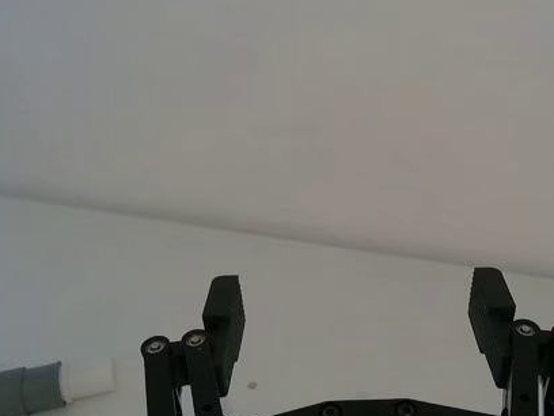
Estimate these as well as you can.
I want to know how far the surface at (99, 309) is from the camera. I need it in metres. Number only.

0.422

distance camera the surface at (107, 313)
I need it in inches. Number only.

16.5

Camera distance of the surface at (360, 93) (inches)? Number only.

16.6

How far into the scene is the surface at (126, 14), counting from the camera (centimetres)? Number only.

45.7

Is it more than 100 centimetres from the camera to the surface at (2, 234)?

No

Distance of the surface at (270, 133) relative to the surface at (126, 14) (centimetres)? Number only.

15.2

